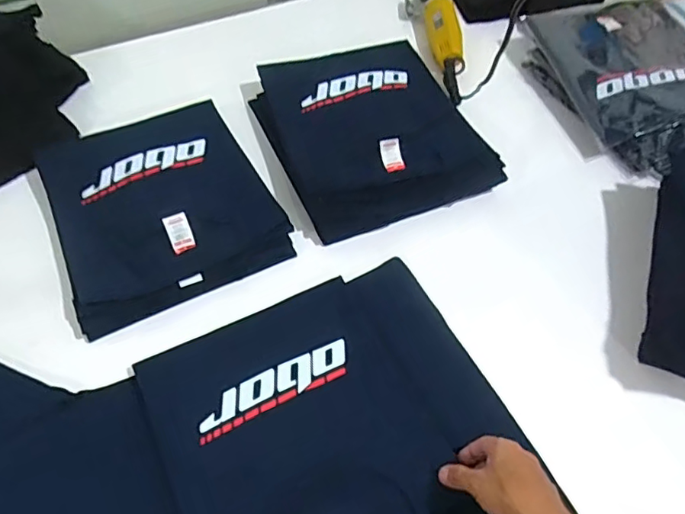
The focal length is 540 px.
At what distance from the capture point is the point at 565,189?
0.873 m

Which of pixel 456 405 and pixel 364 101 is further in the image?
pixel 364 101

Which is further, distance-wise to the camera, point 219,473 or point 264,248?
point 264,248

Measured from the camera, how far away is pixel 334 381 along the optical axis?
676mm

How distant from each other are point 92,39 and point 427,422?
109.0 cm

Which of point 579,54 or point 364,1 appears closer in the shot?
point 579,54

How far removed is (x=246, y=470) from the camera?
24.23 inches

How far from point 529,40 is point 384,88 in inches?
13.49

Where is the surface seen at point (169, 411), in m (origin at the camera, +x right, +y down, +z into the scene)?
(-0.204, 0.183, 0.644)

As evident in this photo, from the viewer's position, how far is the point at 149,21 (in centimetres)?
125.1

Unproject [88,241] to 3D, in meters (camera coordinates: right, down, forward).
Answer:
(-0.352, -0.022, 0.755)

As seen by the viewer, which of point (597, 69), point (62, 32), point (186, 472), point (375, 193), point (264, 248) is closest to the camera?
point (186, 472)

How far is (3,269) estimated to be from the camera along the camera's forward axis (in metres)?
0.765

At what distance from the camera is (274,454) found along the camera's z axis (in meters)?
0.629

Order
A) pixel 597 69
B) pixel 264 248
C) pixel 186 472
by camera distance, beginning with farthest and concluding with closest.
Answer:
pixel 597 69 > pixel 264 248 > pixel 186 472

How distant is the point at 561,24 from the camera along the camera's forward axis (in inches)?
39.26

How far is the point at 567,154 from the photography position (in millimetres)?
949

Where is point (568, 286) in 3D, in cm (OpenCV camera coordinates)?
(32.6, 4.2, 78.5)

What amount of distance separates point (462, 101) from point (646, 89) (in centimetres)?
31.1

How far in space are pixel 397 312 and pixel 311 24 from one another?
68.1cm

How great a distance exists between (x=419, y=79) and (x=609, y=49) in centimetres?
34.5

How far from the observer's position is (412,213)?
2.812 feet

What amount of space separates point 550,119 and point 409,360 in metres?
0.573
